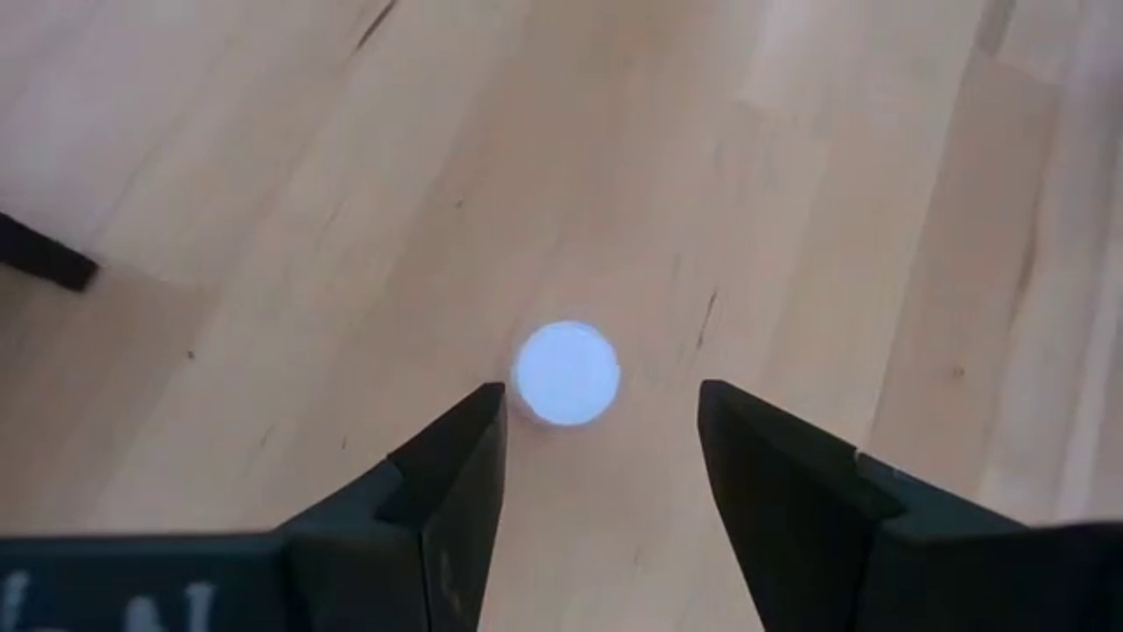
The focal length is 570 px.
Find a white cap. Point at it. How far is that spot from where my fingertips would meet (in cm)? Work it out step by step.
Where the fingertips would meet: pixel (615, 414), depth: about 10.9 cm
White cap: pixel (567, 367), depth: about 14.3 cm
Forward = object depth - fingertip depth = 14.3 - 10.9 = 3.4 cm
Right of the fingertips: about -0.9 cm
Down from the fingertips: about -0.6 cm
Straight-line distance = sqrt(forward^2 + right^2 + down^2) = sqrt(3.4^2 + (-0.9)^2 + (-0.6)^2) = 3.6 cm
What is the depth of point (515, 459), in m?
0.197
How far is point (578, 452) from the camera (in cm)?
20.0
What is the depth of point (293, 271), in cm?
20.0
